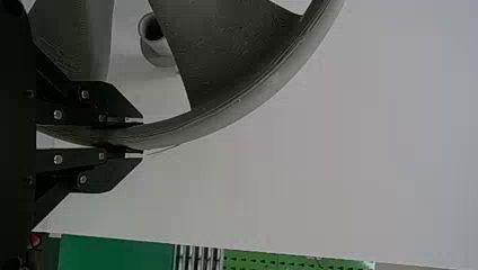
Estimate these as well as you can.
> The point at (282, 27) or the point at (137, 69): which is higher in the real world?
The point at (282, 27)
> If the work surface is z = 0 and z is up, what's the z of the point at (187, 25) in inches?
~9 in
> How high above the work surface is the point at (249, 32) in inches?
~9 in
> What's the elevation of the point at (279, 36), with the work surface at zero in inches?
~10 in
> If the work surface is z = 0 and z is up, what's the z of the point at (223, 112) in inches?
~10 in
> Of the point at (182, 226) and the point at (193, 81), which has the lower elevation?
The point at (182, 226)
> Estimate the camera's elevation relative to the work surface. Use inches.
~15 in
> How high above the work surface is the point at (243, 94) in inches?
~10 in
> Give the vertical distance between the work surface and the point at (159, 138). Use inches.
~10 in
